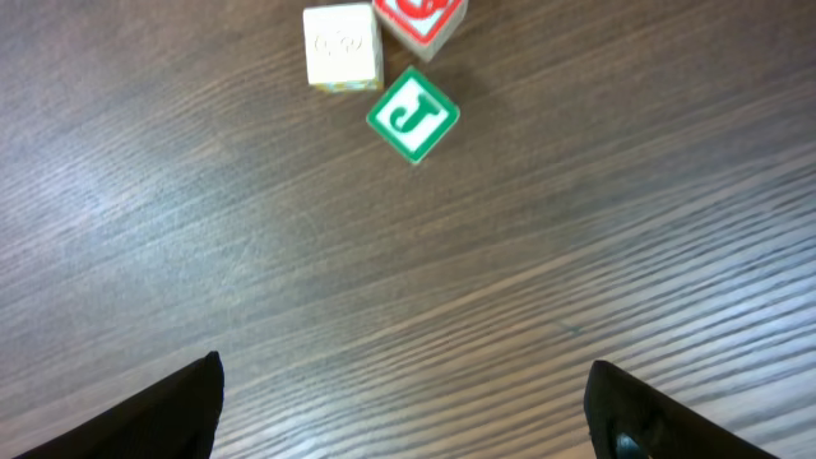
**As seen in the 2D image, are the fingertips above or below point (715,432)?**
Above.

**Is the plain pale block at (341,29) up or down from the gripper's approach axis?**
Up.

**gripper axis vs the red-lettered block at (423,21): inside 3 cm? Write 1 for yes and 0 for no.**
0

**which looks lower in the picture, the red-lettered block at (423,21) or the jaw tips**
The jaw tips.

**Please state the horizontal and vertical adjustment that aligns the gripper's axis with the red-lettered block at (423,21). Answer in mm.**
Right: 7 mm, then up: 78 mm.

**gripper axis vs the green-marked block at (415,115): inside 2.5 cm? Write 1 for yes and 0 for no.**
0

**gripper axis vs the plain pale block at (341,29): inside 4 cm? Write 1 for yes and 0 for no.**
0

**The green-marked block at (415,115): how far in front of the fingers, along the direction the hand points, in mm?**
~108 mm.

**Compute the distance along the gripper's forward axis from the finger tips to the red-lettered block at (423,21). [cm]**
~11.7 cm.

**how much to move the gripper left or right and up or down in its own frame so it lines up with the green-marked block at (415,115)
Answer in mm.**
Right: 4 mm, then up: 42 mm.

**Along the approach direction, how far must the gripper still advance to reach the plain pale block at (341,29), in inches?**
~4.7 in.

